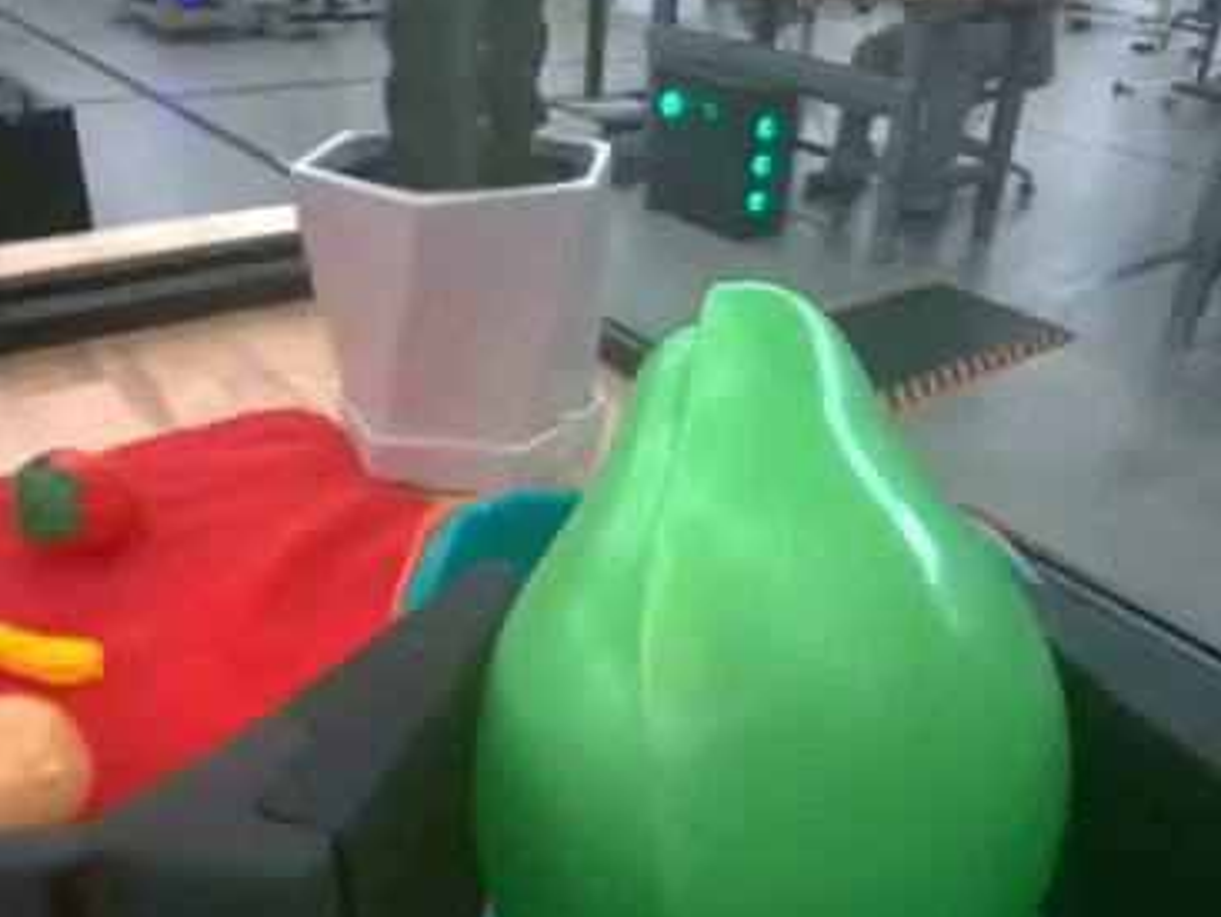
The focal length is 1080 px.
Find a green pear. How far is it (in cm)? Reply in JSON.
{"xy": [775, 681], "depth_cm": 7.1}
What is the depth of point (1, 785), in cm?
29.1
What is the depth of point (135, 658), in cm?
37.5
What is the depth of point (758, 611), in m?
0.073
